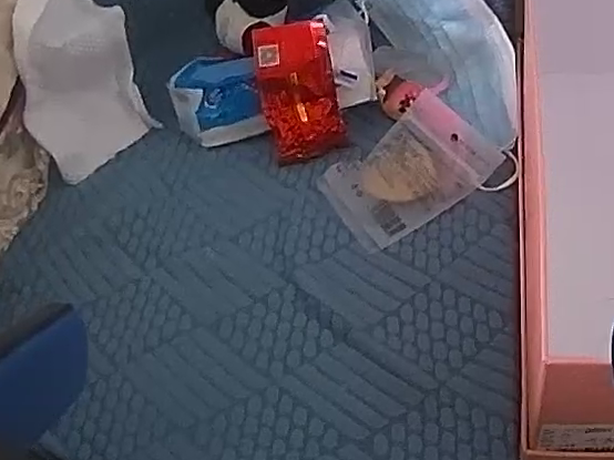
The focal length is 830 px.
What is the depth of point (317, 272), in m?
0.533
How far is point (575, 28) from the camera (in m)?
0.576
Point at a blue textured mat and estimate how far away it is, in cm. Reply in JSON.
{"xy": [259, 273], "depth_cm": 53.8}
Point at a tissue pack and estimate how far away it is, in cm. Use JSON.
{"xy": [215, 101], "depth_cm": 59.1}
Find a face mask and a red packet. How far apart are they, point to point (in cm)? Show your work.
Face mask: at (440, 33), depth ≈ 61.6 cm
Red packet: at (300, 88), depth ≈ 57.4 cm
Difference in the image plane ≈ 11.1 cm
Depth difference = 61.6 - 57.4 = 4.2 cm
Straight-line distance = √(difference in the image plane² + depth difference²) = √(11.1² + 4.2²) = 11.9 cm
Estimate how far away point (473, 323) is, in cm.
48.8
